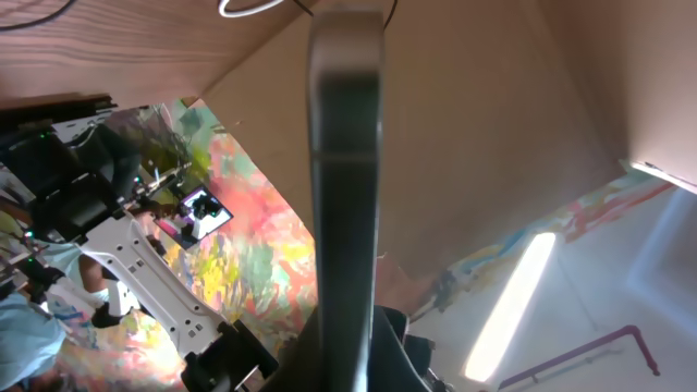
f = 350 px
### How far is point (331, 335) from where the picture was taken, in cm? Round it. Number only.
6

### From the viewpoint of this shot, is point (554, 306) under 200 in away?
Yes.

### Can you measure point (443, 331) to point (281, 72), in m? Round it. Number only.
2.44

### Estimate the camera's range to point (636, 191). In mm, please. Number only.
2508

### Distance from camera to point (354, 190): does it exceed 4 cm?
Yes.

